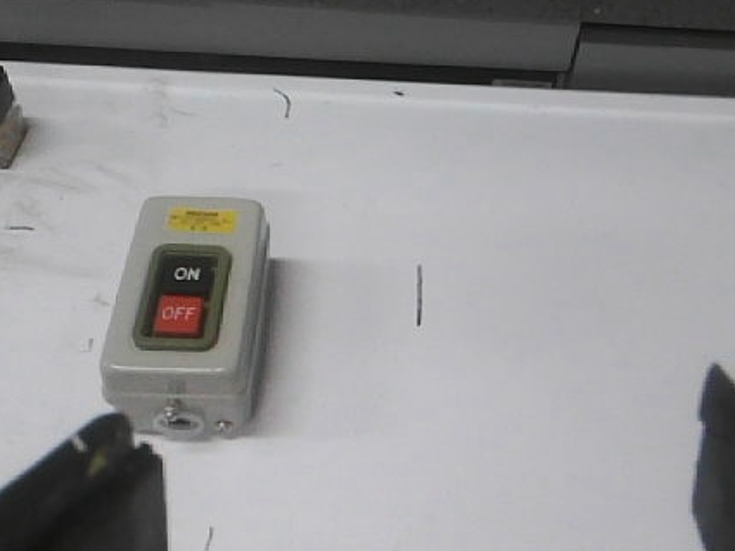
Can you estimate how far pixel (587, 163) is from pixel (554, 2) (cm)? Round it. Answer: 9 centimetres
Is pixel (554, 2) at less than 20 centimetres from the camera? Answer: no
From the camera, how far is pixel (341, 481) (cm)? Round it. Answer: 37 centimetres
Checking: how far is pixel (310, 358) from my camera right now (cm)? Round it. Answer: 40 centimetres
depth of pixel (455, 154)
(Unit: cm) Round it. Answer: 49 centimetres
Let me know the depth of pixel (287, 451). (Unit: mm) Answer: 373 millimetres
